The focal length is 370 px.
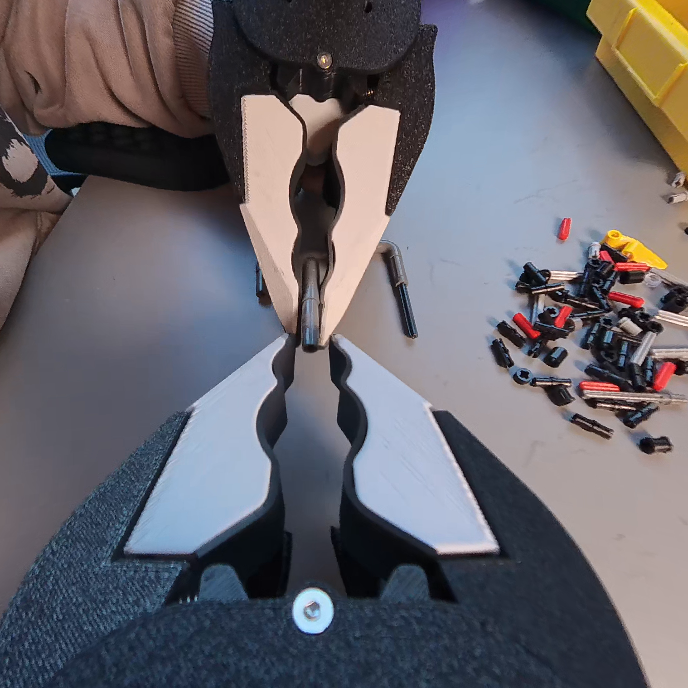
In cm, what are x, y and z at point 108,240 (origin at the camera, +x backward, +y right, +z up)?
(-24.5, -16.1, 6.9)

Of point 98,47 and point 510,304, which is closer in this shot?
point 510,304

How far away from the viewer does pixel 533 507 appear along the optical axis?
0.071 meters

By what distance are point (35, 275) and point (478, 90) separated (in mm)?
368

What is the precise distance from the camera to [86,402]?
179 millimetres

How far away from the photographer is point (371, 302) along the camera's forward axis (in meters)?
0.213

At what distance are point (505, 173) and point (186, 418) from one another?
0.902 feet

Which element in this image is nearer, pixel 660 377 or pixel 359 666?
pixel 359 666

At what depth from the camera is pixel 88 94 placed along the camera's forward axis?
9.88 inches

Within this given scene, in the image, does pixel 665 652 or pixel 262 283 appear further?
pixel 262 283

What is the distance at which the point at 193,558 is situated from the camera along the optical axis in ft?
0.189

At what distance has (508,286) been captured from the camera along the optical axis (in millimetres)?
219

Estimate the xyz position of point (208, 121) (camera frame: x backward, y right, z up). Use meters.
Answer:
(-0.266, -0.096, 0.154)

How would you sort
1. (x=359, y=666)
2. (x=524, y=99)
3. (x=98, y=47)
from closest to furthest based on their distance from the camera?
1. (x=359, y=666)
2. (x=98, y=47)
3. (x=524, y=99)

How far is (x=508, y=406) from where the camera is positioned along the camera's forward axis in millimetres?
179

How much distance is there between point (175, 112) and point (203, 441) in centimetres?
26.3

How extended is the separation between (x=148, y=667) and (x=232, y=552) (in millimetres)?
21

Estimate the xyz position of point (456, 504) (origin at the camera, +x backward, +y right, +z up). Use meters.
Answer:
(-0.070, 0.022, -0.032)

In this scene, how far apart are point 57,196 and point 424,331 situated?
27.1 centimetres

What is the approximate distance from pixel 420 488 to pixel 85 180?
1.103 ft

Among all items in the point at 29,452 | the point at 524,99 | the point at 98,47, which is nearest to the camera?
the point at 29,452

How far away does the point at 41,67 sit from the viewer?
24.6 centimetres

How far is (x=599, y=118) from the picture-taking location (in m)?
0.307
